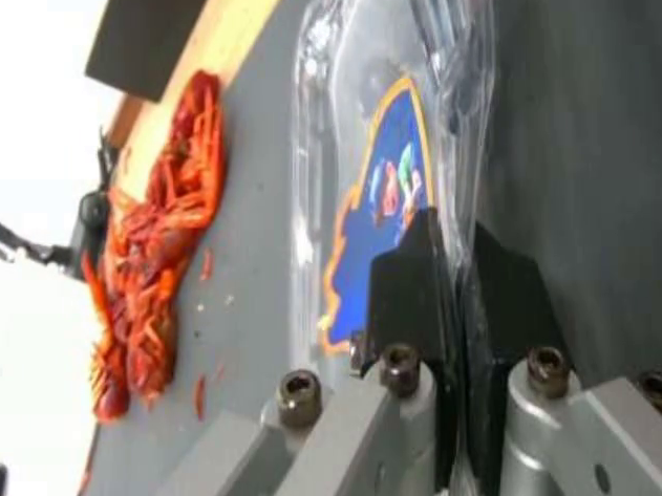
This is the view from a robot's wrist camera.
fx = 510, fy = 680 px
Prompt: State how much farther from the camera point column 527, row 64 is than point column 618, row 112. Reply in plain English.
Response: The camera's distance to point column 527, row 64 is greater than its distance to point column 618, row 112 by 3.0 centimetres.

Prompt: how far away is point column 573, row 206 from the camera in this shot
Reply in plain English.
Response: The camera is separated from point column 573, row 206 by 13.7 centimetres.

Prompt: in the picture how much farther away point column 147, row 299 is than point column 660, row 491
Reply in plain English.
Response: Along the viewing axis, point column 147, row 299 lies beyond point column 660, row 491 by 34.0 centimetres.

